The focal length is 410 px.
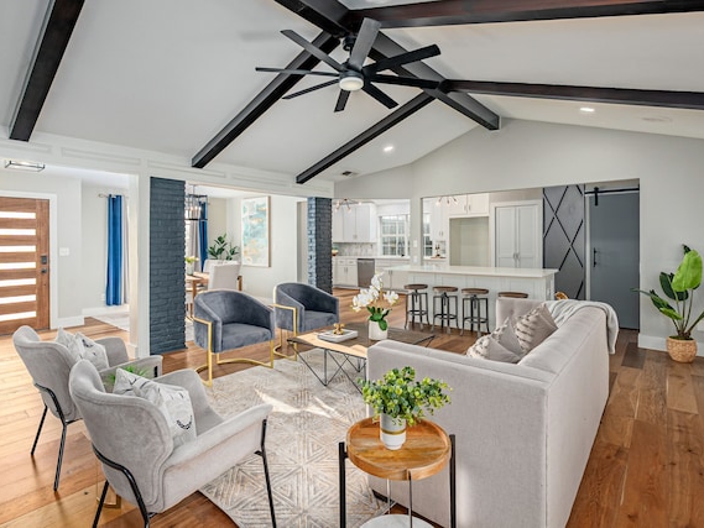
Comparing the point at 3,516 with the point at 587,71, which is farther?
the point at 587,71

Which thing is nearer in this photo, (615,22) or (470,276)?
(615,22)

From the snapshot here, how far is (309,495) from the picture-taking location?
2186 millimetres

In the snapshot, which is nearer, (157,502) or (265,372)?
(157,502)

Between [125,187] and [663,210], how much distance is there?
8529 mm

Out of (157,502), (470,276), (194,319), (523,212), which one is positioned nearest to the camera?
(157,502)

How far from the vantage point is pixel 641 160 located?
508cm

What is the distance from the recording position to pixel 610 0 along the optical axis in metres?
2.28

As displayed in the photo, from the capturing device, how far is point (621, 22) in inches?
99.2

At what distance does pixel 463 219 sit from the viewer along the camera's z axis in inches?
360

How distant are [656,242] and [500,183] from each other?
222cm

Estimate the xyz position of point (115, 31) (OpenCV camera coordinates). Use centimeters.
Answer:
(-170, -167, 293)

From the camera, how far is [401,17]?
3.00 metres

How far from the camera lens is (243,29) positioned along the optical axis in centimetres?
320

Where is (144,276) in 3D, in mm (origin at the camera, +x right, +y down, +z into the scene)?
(-2408, 143, 4727)

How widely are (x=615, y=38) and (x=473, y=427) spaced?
2.74m

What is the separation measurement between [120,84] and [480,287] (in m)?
4.98

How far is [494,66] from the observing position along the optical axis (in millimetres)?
3855

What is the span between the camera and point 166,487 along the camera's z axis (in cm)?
153

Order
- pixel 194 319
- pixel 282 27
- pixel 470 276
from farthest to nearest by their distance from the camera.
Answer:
1. pixel 470 276
2. pixel 194 319
3. pixel 282 27

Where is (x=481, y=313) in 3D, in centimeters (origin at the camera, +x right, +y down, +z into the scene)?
(194, 74, 609)

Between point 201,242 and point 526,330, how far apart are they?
27.3 ft

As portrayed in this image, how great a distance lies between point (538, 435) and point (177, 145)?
15.3 ft
